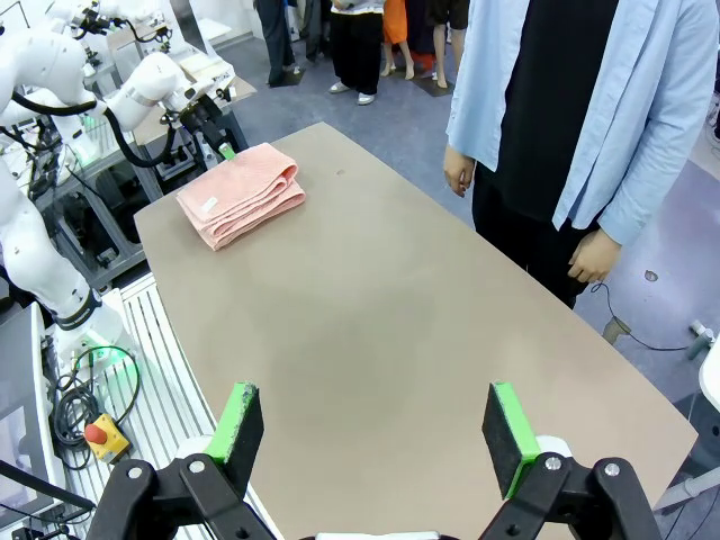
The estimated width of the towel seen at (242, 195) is 270 millimeters.
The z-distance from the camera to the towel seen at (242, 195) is 843 millimeters.
